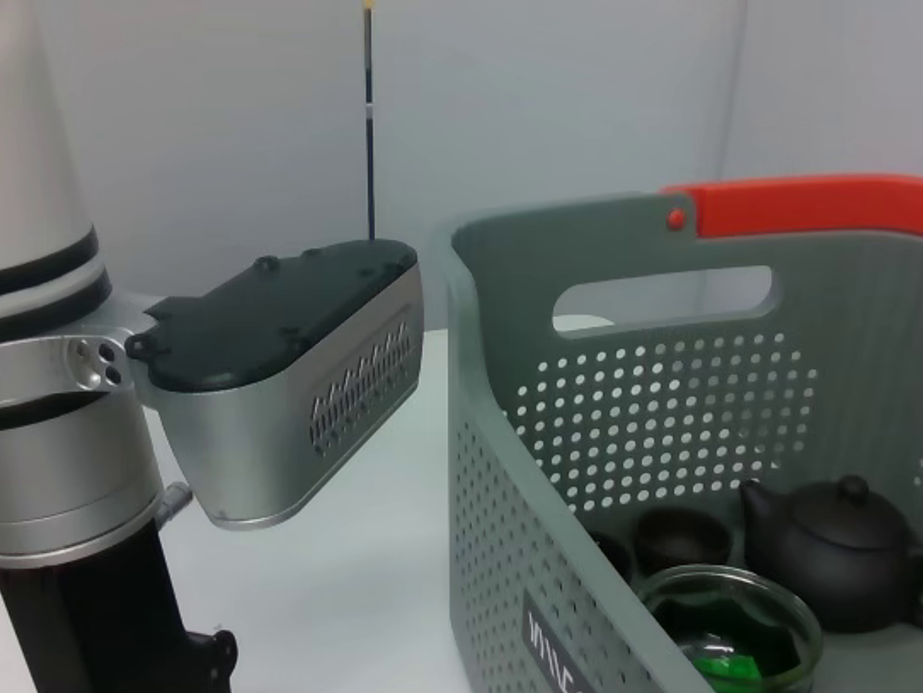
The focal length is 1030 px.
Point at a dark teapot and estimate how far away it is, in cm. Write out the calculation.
Pixel: (835, 544)
Edge pixels: (852, 475), (852, 630)
Apparent size = 630 - 475 = 155 px
Real size ≈ 7.3 cm
Depth = focal length × real size / apparent size = 1030 × 7.3 / 155 = 48.5 cm
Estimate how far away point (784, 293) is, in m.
0.494
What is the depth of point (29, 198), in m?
0.250
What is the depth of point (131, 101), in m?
0.774
